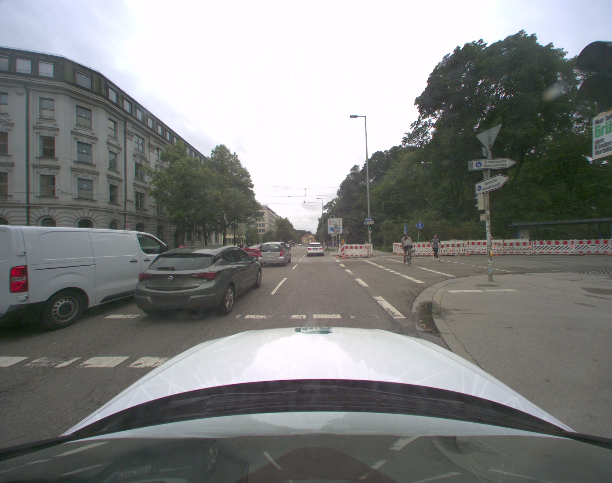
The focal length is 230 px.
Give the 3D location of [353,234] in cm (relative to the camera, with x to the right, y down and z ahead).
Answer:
(764, -101, 4079)

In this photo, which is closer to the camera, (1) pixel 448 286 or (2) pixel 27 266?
(2) pixel 27 266

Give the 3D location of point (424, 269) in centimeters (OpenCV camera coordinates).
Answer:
(585, 147, 1170)

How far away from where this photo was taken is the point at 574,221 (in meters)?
20.1

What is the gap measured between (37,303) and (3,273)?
0.67 meters

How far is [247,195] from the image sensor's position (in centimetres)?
4242

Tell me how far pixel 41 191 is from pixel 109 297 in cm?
3219

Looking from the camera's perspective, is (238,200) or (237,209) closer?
(238,200)

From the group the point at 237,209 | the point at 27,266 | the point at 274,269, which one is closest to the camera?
the point at 27,266

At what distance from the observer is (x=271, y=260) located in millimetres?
13665

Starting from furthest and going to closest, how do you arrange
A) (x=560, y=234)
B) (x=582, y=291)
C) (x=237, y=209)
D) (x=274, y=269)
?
1. (x=237, y=209)
2. (x=560, y=234)
3. (x=274, y=269)
4. (x=582, y=291)

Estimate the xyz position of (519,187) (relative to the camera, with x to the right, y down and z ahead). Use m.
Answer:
(21.91, -5.49, 23.99)

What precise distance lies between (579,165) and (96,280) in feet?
160

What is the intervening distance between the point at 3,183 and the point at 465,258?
47.1m

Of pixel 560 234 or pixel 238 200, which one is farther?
pixel 238 200

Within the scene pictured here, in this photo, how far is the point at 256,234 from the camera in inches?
2660

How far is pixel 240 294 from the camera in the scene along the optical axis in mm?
5744

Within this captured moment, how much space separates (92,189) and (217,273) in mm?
33426

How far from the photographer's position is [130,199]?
3154 cm

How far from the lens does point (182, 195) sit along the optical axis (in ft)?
90.0

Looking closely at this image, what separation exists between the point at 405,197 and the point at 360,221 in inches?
379

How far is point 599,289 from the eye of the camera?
633 centimetres

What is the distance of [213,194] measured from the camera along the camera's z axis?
27317 millimetres
